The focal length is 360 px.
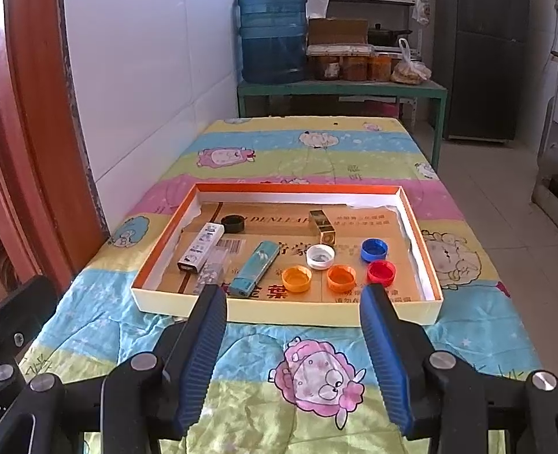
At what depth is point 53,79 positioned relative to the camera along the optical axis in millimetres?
323

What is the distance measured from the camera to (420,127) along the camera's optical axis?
237.0cm

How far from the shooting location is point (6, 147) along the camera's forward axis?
311mm

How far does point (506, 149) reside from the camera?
2.037 metres

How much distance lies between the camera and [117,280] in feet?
1.256

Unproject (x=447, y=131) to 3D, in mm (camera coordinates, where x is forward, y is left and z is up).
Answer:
(2124, -1130, 629)

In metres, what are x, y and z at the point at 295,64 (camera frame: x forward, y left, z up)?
(1.258, -0.058, 0.619)

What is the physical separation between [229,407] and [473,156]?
7.208 feet

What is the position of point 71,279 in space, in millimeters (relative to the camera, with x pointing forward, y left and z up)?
(407, 272, -74)

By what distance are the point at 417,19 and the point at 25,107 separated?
229.9 cm

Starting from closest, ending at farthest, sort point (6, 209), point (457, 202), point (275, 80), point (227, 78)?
point (6, 209)
point (227, 78)
point (275, 80)
point (457, 202)

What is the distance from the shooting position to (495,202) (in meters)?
1.486

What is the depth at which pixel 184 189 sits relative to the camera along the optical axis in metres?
0.559

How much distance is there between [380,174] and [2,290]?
0.693 meters

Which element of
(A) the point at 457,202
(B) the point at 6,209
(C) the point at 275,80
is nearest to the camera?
(B) the point at 6,209

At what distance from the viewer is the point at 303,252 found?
1.344 feet

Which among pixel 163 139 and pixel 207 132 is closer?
pixel 163 139

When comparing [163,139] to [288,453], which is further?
[163,139]

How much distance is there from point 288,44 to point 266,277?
3.667 feet

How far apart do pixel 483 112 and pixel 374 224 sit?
213.8 cm

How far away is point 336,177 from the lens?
0.585 metres

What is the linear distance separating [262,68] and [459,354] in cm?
124.9

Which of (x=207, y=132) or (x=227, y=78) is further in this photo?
(x=227, y=78)
